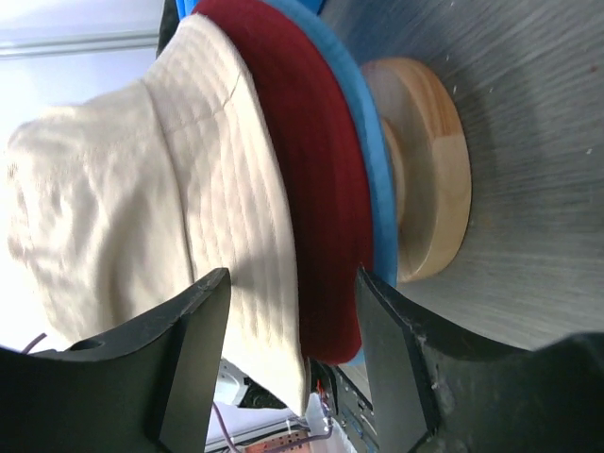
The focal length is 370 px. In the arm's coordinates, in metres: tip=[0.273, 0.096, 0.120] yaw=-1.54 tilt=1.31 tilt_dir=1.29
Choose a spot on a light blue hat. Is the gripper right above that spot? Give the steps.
Light blue hat: pixel (374, 178)
Spot straight below the gripper: (327, 268)
Gap right in the picture ~ -0.002 m
Gap up in the picture ~ 0.038 m
Picture right, in the arm's axes = (cos(yaw), sin(yaw)) = (cos(-1.54), sin(-1.54)) = (0.031, -1.000)
Picture up, in the arm's axes = (-sin(yaw), cos(yaw)) = (1.000, 0.031)
Move = gap right * picture right + gap up * picture up = -0.002 * (0.031, -1.000) + 0.038 * (1.000, 0.031) = (0.038, 0.003) m
Target = tip + move = (0.273, 0.096) + (0.038, 0.003) = (0.311, 0.099) m
Distance to move = sqrt(0.038**2 + 0.003**2) = 0.038 m
Lined up (within 0.02 m)? 0.038 >= 0.02, so no
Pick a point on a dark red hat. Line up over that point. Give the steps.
Dark red hat: pixel (326, 190)
Spot straight below the gripper: (327, 268)
Gap right in the picture ~ -0.010 m
Gap up in the picture ~ 0.031 m
Picture right, in the arm's axes = (cos(yaw), sin(yaw)) = (cos(-1.54), sin(-1.54)) = (0.031, -1.000)
Picture up, in the arm's axes = (-sin(yaw), cos(yaw)) = (1.000, 0.031)
Move = gap right * picture right + gap up * picture up = -0.010 * (0.031, -1.000) + 0.031 * (1.000, 0.031) = (0.031, 0.011) m
Target = tip + move = (0.273, 0.096) + (0.031, 0.011) = (0.304, 0.107) m
Distance to move = sqrt(0.031**2 + 0.011**2) = 0.033 m
Lined up already (within 0.02 m)? 0.033 >= 0.02, so no
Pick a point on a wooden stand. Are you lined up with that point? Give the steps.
Wooden stand: pixel (429, 178)
Spot straight below the gripper: (327, 268)
Gap right in the picture ~ -0.047 m, after correcting for the viewing angle (in raw pixels, the point is right of the landing spot)
Gap up in the picture ~ 0.010 m
Picture right, in the arm's axes = (cos(yaw), sin(yaw)) = (cos(-1.54), sin(-1.54)) = (0.031, -1.000)
Picture up, in the arm's axes = (-sin(yaw), cos(yaw)) = (1.000, 0.031)
Move = gap right * picture right + gap up * picture up = -0.047 * (0.031, -1.000) + 0.010 * (1.000, 0.031) = (0.009, 0.047) m
Target = tip + move = (0.273, 0.096) + (0.009, 0.047) = (0.282, 0.143) m
Distance to move = sqrt(0.009**2 + 0.047**2) = 0.048 m
Lined up (within 0.02 m)? 0.048 >= 0.02, so no
